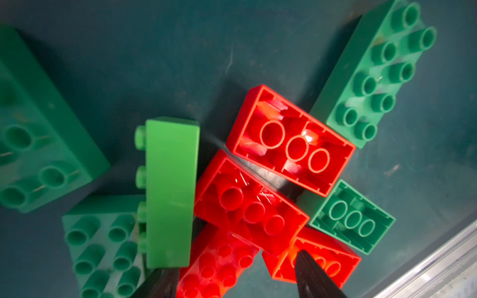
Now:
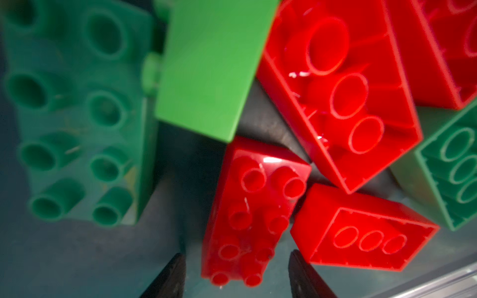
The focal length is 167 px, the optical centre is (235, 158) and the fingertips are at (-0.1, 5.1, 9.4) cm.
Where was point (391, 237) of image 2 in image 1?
[330, 263]
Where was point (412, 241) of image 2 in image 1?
[345, 266]
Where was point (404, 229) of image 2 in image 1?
[338, 258]
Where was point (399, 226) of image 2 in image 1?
[334, 255]
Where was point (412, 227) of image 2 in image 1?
[343, 257]
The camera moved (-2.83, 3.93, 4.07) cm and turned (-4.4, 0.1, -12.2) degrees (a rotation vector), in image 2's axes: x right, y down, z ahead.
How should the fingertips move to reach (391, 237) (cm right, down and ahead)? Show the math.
Same point in image 1: (330, 263)
Lens distortion: small
With the camera's turn undone = (330, 263) rotated by (4.4, -0.1, 12.2) degrees = (303, 262)
Disparity in x = 303 − 391 = -88 px
Pixels from centre = 303 − 235 = 68 px
Depth = (focal length × move right − pixels from centre × move ahead) ÷ disparity = (167 × (-2.83) − 68 × 4.07) ÷ (-88) = (-472.61 − 276.76) ÷ (-88) = -749.37 ÷ (-88) = 8.5 cm
Right of the camera ≈ 8.0 cm
Down from the camera ≈ 3.8 cm
From the fingertips = (right, down, depth) − fingertips = (8.0, 3.8, 8.5) − (-0.1, 5.1, 9.4) = (8.1, -1.3, -0.9) cm
Would the fingertips close on that exact spot? no
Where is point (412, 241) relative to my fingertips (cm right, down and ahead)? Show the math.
Same point in image 1: (345, 266)
Lens distortion: small
With the camera's turn undone = (345, 266) rotated by (4.4, -0.1, 12.2) degrees = (316, 268)
Disparity in x = 316 − 412 = -96 px
Pixels from centre = 316 − 235 = 81 px
Depth = (focal length × move right − pixels from centre × move ahead) ÷ disparity = (167 × (-2.83) − 81 × 4.07) ÷ (-96) = (-472.61 − 329.67) ÷ (-96) = -802.28 ÷ (-96) = 8.4 cm
Right of the camera ≈ 8.9 cm
Down from the camera ≈ 3.9 cm
From the fingertips = (right, down, depth) − fingertips = (8.9, 3.9, 8.4) − (-0.1, 5.1, 9.4) = (9.0, -1.2, -1.0) cm
Would the fingertips close on that exact spot? no
